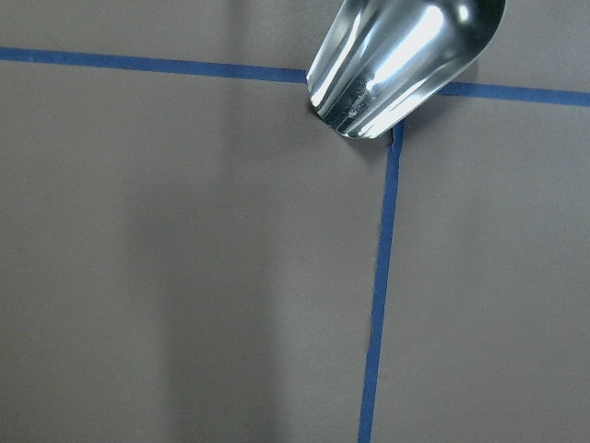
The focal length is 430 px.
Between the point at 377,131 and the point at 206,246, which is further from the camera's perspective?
the point at 206,246

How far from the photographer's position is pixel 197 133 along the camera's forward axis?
332 mm

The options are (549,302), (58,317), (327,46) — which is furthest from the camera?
(58,317)

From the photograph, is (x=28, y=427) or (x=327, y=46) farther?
(x=28, y=427)

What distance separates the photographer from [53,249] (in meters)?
0.344

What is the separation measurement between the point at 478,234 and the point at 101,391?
32.6 cm

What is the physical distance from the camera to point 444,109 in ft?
1.049

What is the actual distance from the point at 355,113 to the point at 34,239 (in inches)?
10.76

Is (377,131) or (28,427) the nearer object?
(377,131)

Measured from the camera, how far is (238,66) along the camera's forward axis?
32.7 cm

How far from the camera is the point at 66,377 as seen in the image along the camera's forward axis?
1.148 ft

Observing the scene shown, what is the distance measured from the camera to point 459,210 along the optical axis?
0.324m

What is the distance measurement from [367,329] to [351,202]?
3.92 inches

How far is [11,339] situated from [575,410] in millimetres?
455

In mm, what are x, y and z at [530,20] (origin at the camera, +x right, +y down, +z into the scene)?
(172, -146, 312)

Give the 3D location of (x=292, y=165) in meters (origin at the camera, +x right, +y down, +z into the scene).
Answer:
(-0.003, -0.042, 0.329)

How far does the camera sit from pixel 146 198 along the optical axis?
0.337 metres

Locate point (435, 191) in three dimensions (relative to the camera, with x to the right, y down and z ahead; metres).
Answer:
(0.106, -0.022, 0.324)

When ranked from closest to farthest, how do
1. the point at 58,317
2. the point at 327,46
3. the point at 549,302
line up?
the point at 327,46 → the point at 549,302 → the point at 58,317

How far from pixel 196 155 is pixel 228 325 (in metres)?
0.136

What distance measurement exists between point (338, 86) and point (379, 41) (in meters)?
0.040

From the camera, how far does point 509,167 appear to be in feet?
1.049

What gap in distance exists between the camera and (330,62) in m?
0.306
